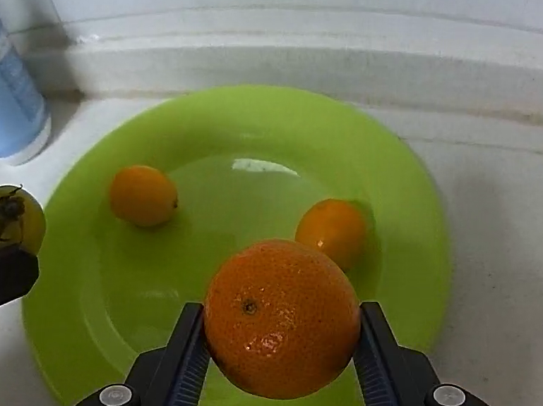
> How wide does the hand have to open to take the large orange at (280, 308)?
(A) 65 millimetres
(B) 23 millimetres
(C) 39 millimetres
C
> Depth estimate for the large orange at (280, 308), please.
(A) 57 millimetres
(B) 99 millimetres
B
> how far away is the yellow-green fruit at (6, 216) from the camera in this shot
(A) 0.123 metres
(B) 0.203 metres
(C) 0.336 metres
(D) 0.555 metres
A
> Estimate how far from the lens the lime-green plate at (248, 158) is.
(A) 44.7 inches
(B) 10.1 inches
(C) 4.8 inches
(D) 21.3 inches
B
